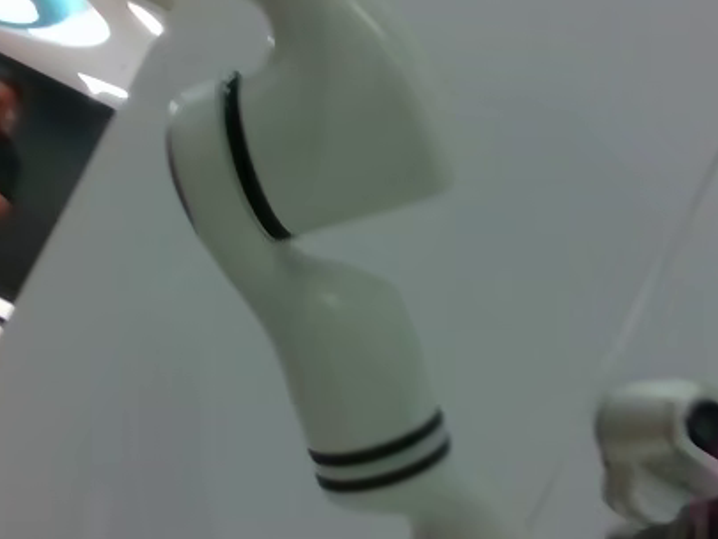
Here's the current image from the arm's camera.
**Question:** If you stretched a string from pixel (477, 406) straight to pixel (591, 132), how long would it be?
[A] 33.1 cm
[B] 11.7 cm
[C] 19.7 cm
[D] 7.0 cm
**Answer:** C

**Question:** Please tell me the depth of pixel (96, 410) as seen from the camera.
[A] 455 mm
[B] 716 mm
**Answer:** B

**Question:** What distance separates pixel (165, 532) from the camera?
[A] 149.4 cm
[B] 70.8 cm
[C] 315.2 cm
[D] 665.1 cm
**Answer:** B

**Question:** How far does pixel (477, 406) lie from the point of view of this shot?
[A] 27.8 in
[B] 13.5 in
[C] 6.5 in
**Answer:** A

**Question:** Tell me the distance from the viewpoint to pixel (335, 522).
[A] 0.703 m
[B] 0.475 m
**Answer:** A

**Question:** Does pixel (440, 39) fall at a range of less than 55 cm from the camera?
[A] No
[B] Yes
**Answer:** A

